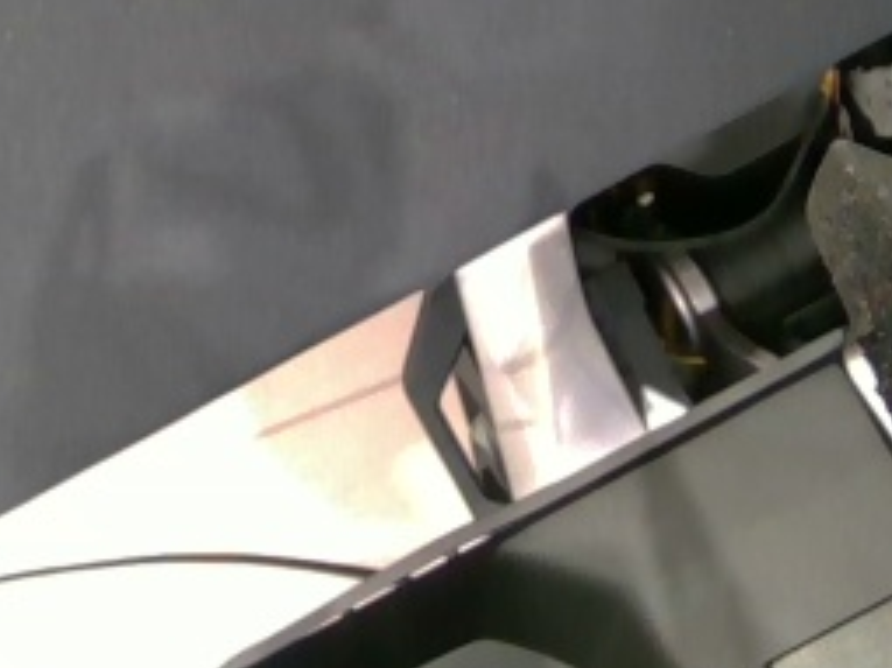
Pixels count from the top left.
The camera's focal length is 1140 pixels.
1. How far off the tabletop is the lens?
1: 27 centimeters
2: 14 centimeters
1: 27 centimeters
